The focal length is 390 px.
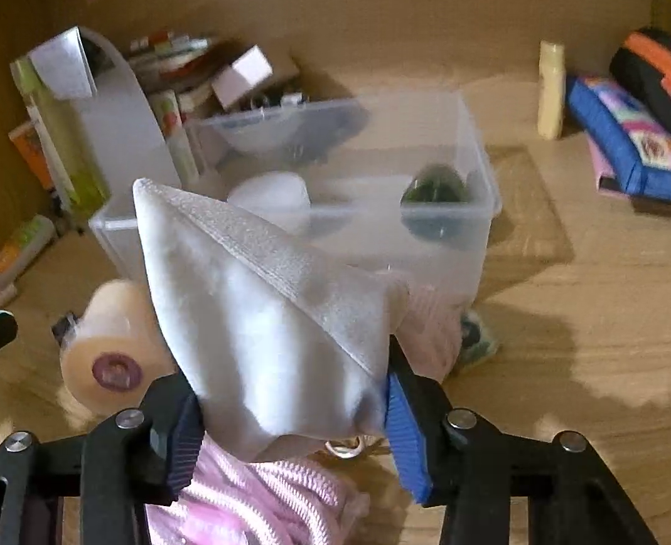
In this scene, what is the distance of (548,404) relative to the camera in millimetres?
170

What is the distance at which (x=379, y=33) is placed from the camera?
0.357m

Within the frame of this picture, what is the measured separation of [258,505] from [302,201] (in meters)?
0.204

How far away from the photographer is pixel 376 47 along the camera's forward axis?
0.370 m

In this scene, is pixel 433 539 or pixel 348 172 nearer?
pixel 433 539

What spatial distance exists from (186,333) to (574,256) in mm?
252

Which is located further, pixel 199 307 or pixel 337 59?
pixel 337 59

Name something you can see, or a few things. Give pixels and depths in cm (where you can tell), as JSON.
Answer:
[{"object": "grey pouch", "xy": [272, 327], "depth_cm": 9.6}, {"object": "clear bin", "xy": [476, 184]}]

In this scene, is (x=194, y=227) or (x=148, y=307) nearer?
(x=194, y=227)

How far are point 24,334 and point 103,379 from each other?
17.8 cm

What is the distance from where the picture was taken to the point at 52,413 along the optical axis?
20.6cm

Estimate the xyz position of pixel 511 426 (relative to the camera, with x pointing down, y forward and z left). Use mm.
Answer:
(76, 168, -88)

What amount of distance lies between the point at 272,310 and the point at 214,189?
0.995 feet

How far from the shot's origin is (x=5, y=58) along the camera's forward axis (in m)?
0.312

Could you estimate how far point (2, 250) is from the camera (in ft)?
1.099

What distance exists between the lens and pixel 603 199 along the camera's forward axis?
0.887 feet

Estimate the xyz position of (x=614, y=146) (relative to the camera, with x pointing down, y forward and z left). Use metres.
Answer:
(-0.092, 0.234, -0.222)

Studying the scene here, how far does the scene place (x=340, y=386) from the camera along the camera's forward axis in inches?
3.93
